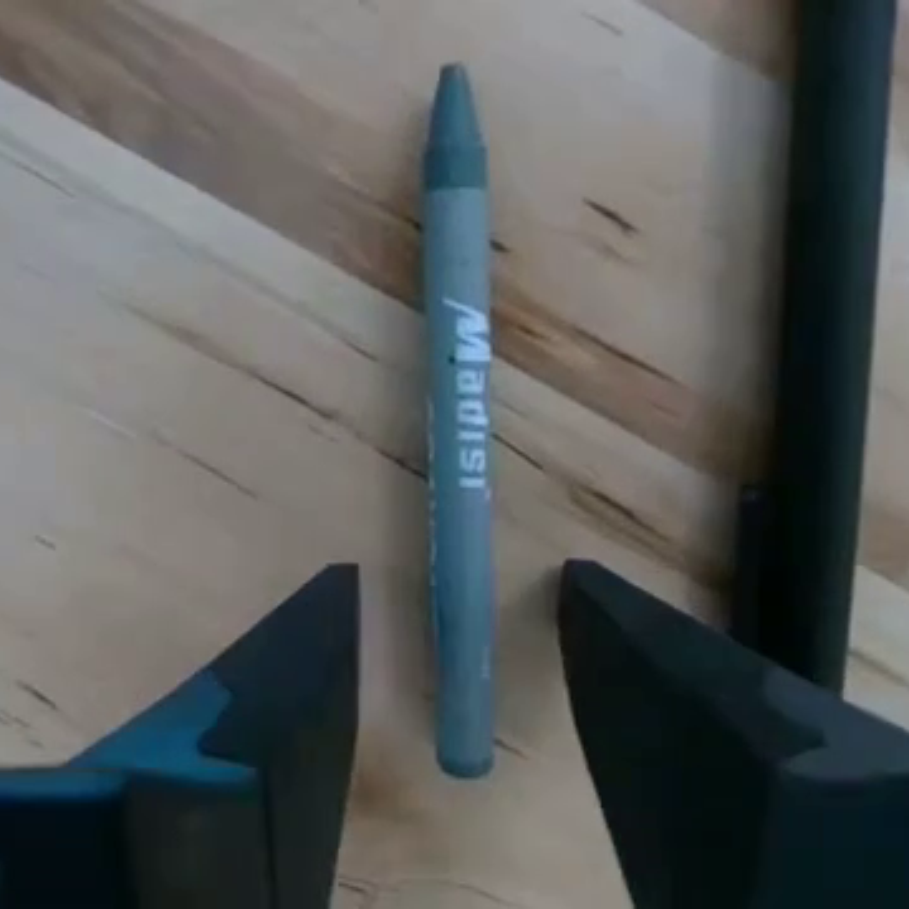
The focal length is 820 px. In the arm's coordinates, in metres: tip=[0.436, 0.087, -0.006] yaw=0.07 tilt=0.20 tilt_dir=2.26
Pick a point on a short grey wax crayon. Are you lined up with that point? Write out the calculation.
Short grey wax crayon: pixel (455, 152)
Where the gripper would land: (475, 595)
Error right in the picture: about -0.003 m
Error up in the picture: about 0.055 m
Picture right, in the arm's axes = (cos(yaw), sin(yaw)) = (cos(0.07), sin(0.07)) = (0.998, 0.070)
Picture up, in the arm's axes = (-sin(yaw), cos(yaw)) = (-0.070, 0.998)
Move = error right * picture right + error up * picture up = -0.003 * (0.998, 0.070) + 0.055 * (-0.070, 0.998) = (-0.007, 0.055) m
Goal = tip + move = (0.436, 0.087) + (-0.007, 0.055) = (0.429, 0.142) m
Length of the move = sqrt((-0.007)^2 + 0.055^2) = 0.055 m
Lined up (within 0.02 m)? 0.055 >= 0.02, so no
